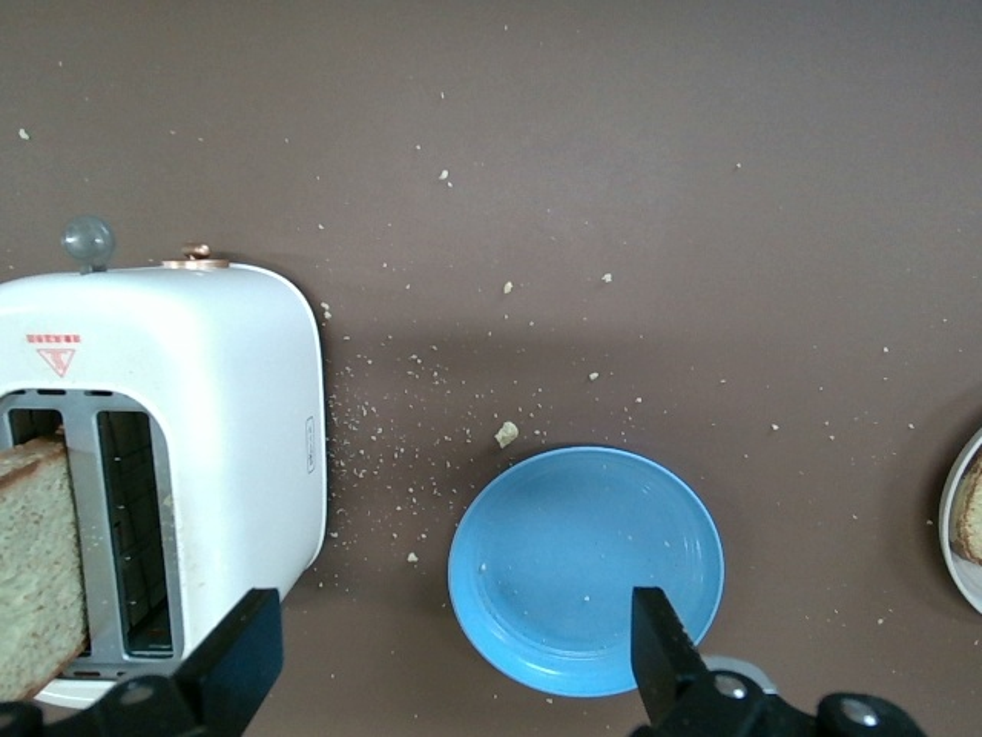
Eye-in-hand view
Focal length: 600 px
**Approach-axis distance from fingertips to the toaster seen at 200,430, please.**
Only counting the approach direction, the toaster seen at 200,430 is forward of the fingertip plane by 11.1 centimeters.

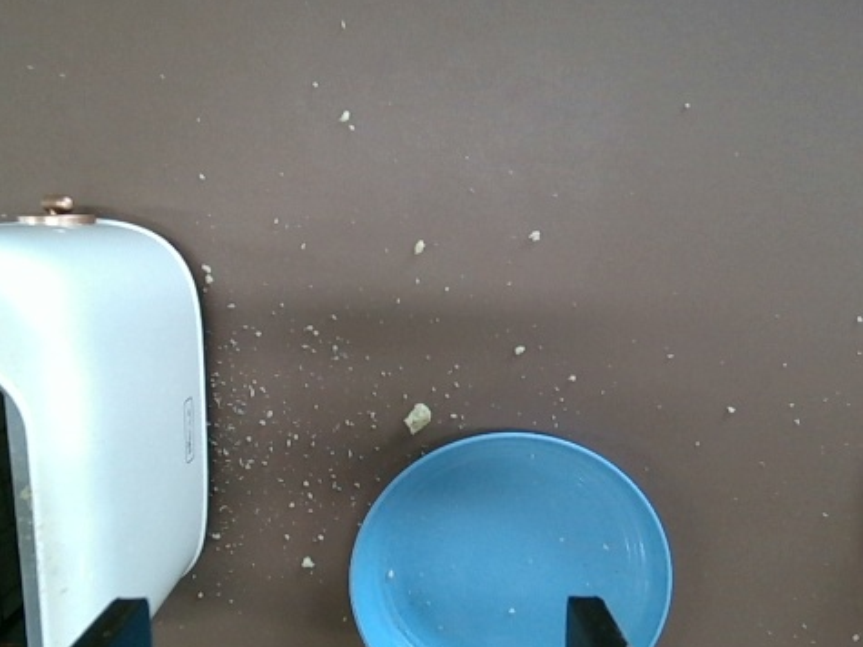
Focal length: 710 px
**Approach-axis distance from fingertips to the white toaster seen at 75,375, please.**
Only counting the approach direction, the white toaster seen at 75,375 is forward of the fingertip plane by 12.1 centimeters.

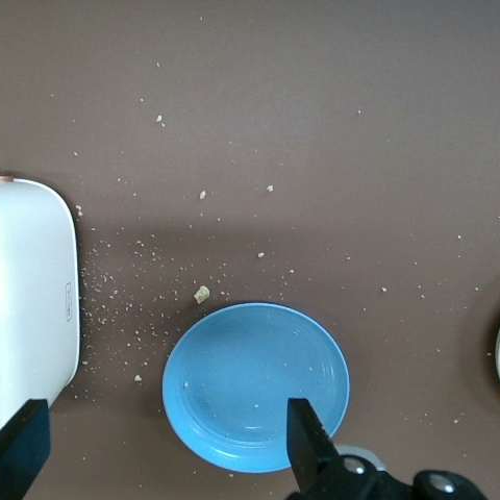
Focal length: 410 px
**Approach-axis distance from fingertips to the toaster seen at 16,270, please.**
Only counting the approach direction, the toaster seen at 16,270 is forward of the fingertip plane by 12.9 centimeters.

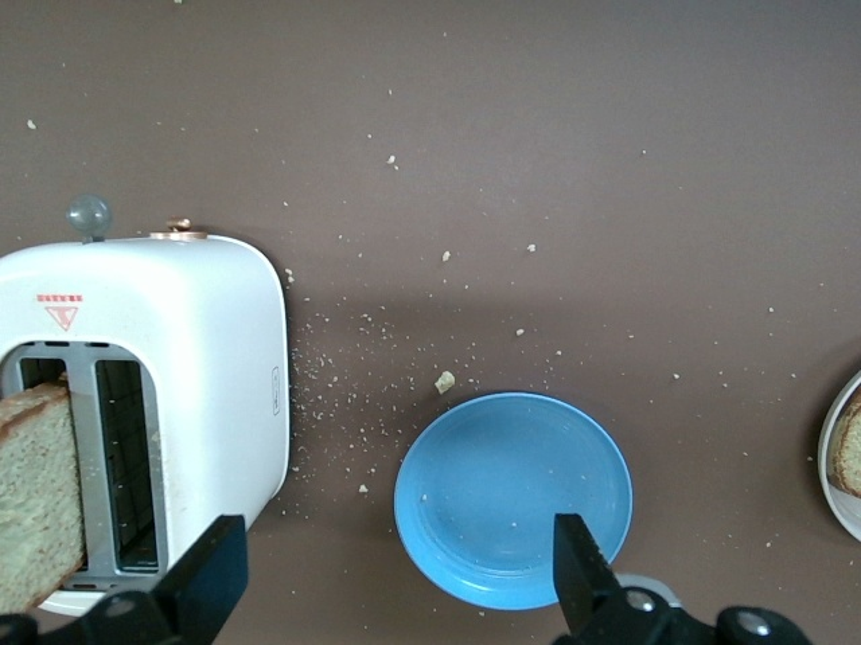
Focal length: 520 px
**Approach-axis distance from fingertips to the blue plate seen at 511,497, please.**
Only counting the approach direction, the blue plate seen at 511,497 is forward of the fingertip plane by 27.8 centimeters.

